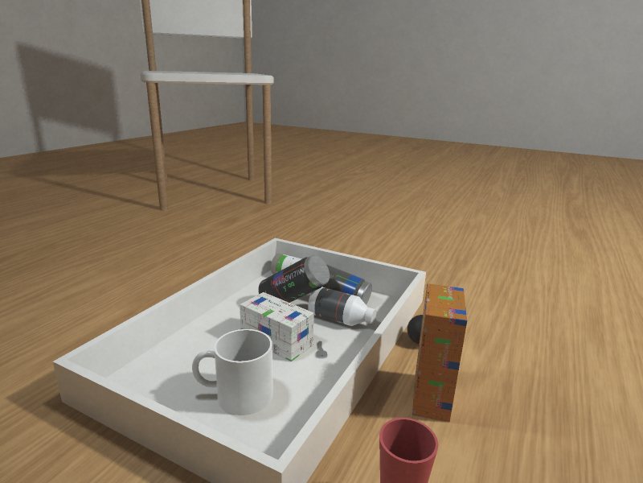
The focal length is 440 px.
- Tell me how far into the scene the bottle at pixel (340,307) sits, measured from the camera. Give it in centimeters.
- About 87.9 cm
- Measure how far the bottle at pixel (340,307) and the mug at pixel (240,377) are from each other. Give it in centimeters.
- About 29.4 cm
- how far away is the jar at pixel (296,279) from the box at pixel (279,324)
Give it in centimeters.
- About 12.1 cm
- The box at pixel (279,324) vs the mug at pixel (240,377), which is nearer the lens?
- The mug
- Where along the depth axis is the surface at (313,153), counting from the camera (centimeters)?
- About 271.7 cm
